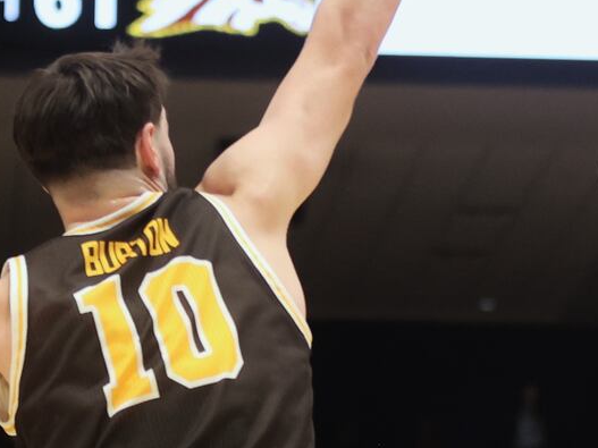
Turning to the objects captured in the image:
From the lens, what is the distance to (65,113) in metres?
3.56

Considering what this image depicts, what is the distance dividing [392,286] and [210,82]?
907 centimetres

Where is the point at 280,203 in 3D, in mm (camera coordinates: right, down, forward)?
(-29, -33, 3670)

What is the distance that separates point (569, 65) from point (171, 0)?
2.63 m

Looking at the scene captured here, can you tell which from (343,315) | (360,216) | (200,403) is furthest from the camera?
(343,315)

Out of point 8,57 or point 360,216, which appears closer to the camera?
point 8,57

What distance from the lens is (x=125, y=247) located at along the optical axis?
11.7 ft

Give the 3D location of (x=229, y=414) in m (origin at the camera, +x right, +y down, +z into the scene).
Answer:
(-0.10, 0.28, 3.44)

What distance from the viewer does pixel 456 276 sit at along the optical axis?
2343cm

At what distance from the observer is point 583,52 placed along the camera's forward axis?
590 inches

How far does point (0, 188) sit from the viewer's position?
787 inches

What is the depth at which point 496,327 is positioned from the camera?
2604 centimetres

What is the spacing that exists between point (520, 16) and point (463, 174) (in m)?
4.13

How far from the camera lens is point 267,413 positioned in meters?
3.46

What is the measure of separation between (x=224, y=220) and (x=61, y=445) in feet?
1.42

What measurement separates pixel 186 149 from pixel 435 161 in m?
2.05

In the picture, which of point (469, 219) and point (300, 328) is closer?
point (300, 328)

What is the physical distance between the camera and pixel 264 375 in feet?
11.4

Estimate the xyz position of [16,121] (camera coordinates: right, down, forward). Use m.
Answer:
(-0.45, -0.16, 3.67)

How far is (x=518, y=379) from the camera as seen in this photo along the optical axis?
1024 inches

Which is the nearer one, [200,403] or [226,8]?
[200,403]

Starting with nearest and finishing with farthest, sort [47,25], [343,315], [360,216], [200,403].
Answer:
[200,403], [47,25], [360,216], [343,315]

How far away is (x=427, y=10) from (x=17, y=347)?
38.5 feet
